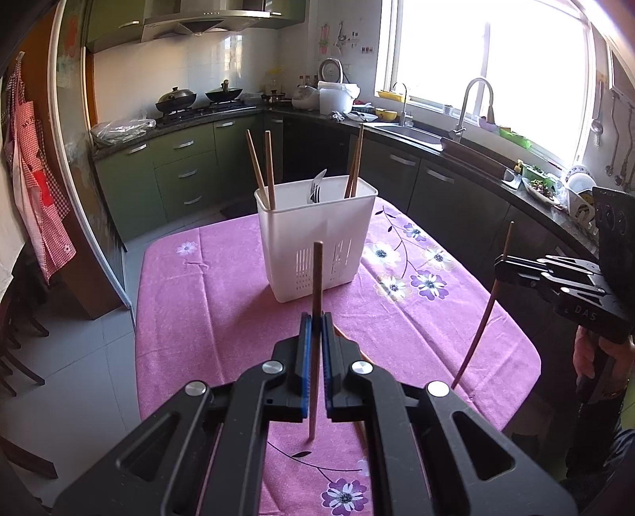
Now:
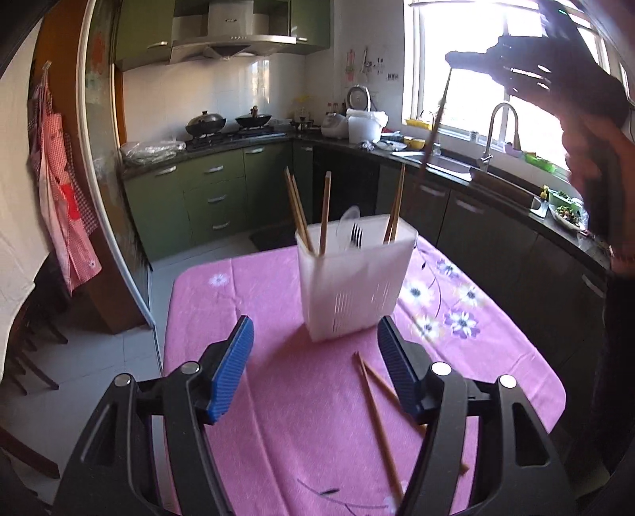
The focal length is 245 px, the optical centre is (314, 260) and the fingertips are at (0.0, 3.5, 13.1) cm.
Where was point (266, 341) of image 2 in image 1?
[233, 303]
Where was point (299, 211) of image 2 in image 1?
[257, 170]
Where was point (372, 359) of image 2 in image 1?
[337, 318]
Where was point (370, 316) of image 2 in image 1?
[334, 275]
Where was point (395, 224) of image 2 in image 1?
[355, 182]
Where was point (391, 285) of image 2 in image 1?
[353, 244]
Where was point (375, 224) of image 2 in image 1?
[335, 183]
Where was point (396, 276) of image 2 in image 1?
[357, 233]
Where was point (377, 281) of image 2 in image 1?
[337, 239]
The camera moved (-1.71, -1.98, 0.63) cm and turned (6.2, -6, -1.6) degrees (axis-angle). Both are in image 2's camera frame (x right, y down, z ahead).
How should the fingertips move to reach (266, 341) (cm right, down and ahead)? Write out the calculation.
Same point in image 1: (233, 303)
Lens distortion: too large to triangulate
Estimated depth ≈ 34.2 cm
Right of the camera ≈ -7.1 cm
Down from the camera ≈ 12.0 cm
Offset = (right, down, depth) − fingertips = (-7.1, 12.0, 34.2) − (0.0, 3.5, 13.1) = (-7.1, 8.5, 21.1) cm
Is that point where the fingertips would close? no
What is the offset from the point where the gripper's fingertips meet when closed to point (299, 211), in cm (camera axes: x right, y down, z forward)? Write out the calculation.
Same point in image 1: (257, 170)
Lens distortion: too large to triangulate
Estimated depth ≈ 27.8 cm
Right of the camera ≈ -1.8 cm
Down from the camera ≈ -5.7 cm
Offset = (right, down, depth) − fingertips = (-1.8, -5.7, 27.8) − (0.0, 3.5, 13.1) = (-1.8, -9.2, 14.7) cm
Is that point where the fingertips would close? no
